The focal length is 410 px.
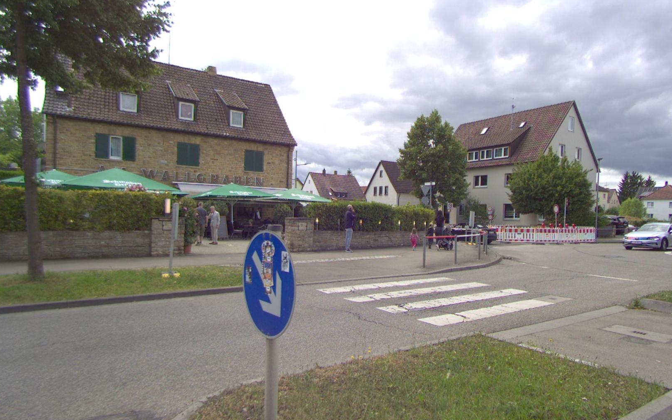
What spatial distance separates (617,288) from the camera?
28.6ft

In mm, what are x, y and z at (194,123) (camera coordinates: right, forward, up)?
(-9324, 27218, 5454)

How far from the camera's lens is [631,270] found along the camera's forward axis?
1182 cm

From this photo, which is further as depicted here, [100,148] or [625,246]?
[100,148]

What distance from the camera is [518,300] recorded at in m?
7.40

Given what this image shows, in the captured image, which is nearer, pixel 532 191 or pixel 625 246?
pixel 625 246

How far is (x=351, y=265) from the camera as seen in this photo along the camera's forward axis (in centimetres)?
1160

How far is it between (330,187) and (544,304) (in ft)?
228

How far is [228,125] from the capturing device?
2872 cm

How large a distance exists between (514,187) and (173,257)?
29.9 m

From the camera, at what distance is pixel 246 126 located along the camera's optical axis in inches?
1171

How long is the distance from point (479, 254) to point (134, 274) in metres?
11.6

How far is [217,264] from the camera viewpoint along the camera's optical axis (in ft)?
36.6

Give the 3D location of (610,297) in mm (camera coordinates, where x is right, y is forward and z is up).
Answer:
(5341, 7812, -1635)

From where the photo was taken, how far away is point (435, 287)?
341 inches

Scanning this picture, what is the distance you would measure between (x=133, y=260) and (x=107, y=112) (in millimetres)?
16584

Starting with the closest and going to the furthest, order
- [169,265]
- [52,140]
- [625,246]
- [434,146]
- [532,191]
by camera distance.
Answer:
[169,265] → [625,246] → [52,140] → [532,191] → [434,146]

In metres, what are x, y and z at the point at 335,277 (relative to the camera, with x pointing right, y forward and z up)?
(-0.01, 9.82, -1.56)

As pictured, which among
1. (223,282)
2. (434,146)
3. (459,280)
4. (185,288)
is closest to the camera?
(185,288)

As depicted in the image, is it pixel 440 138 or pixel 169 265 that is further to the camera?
pixel 440 138

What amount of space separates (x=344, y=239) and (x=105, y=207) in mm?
8441

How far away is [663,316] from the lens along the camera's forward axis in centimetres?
626

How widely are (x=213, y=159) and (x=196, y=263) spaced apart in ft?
58.5
